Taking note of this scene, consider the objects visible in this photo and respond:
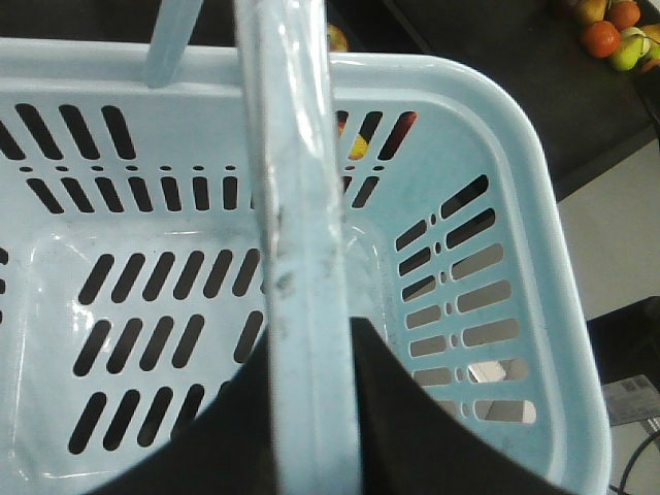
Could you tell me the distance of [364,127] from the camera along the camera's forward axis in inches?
10.00

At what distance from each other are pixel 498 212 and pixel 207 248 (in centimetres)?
18.9

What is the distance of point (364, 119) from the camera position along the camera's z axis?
248 millimetres

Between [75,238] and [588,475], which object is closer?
[588,475]

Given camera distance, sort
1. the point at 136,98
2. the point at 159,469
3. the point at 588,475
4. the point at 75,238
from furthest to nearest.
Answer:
1. the point at 75,238
2. the point at 136,98
3. the point at 588,475
4. the point at 159,469

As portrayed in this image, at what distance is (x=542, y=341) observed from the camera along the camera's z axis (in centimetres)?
20.6

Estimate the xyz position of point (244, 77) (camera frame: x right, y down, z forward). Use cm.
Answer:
(-1.3, -2.6, 8.6)

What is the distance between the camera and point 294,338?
0.08m

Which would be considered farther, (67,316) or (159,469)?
(67,316)

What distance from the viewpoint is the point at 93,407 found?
296 mm

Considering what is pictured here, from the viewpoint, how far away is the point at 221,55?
0.657 ft

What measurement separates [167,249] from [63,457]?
130 millimetres

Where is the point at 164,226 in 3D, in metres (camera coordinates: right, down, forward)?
(-0.100, -0.004, 0.330)

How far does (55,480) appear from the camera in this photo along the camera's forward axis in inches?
10.88

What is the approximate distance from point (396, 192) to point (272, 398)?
0.777 ft

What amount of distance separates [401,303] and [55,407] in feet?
0.70

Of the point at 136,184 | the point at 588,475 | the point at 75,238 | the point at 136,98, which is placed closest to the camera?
the point at 588,475

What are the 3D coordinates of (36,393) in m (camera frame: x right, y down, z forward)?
(-0.159, 0.091, 0.289)

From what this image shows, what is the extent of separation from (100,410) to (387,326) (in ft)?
0.59

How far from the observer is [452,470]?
0.203 feet

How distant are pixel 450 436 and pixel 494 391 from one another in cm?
18.0

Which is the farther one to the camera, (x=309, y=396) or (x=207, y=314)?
(x=207, y=314)

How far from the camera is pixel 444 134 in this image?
0.795 ft
